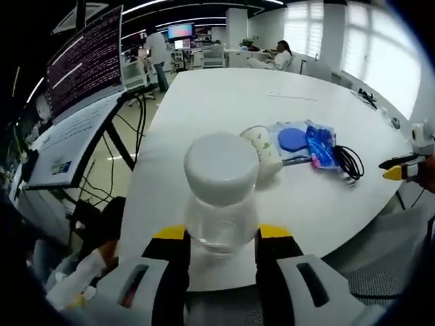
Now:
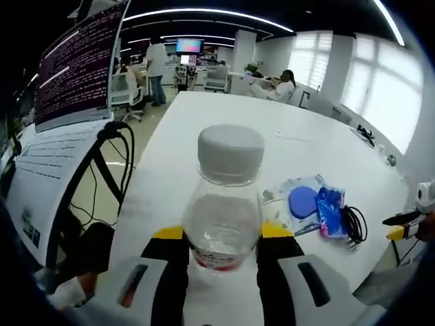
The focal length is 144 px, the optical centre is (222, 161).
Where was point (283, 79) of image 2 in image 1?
[279, 50]
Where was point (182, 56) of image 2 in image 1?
[175, 42]
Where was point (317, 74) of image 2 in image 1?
[313, 43]
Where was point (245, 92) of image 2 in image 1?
[242, 66]
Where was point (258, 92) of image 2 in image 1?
[256, 64]
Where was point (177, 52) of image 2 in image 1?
[170, 39]
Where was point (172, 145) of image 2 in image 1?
[177, 111]
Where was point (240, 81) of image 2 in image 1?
[238, 57]
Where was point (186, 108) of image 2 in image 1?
[186, 84]
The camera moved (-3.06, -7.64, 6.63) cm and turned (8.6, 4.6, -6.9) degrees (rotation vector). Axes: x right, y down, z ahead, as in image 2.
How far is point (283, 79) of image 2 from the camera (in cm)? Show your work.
Match in image 1: (279, 50)
Lens distortion: too large to triangulate
Depth by eye ~ 204.1 cm
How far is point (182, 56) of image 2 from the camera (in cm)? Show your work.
Match in image 1: (175, 42)
Lens distortion: too large to triangulate
Depth by eye ~ 248.4 cm
